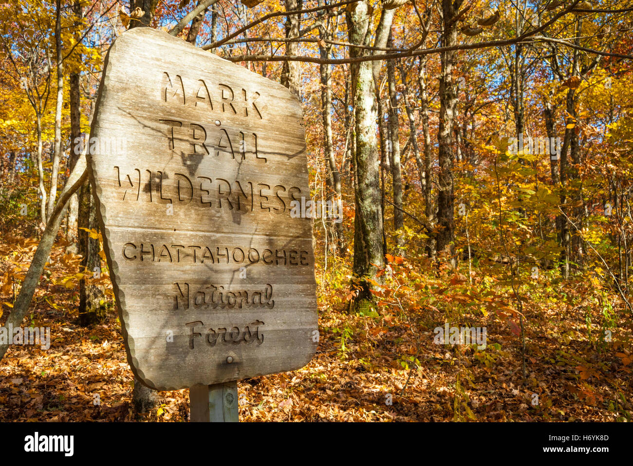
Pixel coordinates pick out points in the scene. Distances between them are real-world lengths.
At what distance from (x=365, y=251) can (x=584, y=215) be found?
610 centimetres

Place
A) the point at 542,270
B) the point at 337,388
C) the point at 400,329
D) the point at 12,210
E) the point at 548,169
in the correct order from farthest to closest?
the point at 548,169
the point at 12,210
the point at 542,270
the point at 400,329
the point at 337,388

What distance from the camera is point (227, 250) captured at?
6.39 ft

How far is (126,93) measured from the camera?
179 centimetres

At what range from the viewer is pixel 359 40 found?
22.1ft

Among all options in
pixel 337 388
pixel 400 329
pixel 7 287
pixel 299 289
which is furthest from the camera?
pixel 400 329

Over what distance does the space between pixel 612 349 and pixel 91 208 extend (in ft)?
23.7

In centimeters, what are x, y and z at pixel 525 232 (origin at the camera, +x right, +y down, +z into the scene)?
(289, -1, 561)

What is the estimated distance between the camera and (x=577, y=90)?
1132cm

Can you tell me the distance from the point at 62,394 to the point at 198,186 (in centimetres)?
354

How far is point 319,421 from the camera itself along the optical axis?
3.77 meters

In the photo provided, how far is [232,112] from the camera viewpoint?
210 centimetres

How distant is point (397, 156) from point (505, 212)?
318 inches

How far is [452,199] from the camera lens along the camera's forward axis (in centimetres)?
841

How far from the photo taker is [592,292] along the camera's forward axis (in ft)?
23.3

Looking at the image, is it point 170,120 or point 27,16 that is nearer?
point 170,120

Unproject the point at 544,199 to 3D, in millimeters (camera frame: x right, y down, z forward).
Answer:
(2593, -376, 4613)

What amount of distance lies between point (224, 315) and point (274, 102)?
3.86 ft

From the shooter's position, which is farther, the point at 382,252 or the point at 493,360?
the point at 382,252

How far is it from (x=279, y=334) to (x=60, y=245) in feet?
10.3

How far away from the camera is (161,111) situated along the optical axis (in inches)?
73.6

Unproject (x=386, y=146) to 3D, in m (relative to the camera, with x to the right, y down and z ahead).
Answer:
(3.25, -3.98, 18.73)

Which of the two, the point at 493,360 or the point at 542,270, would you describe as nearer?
the point at 493,360
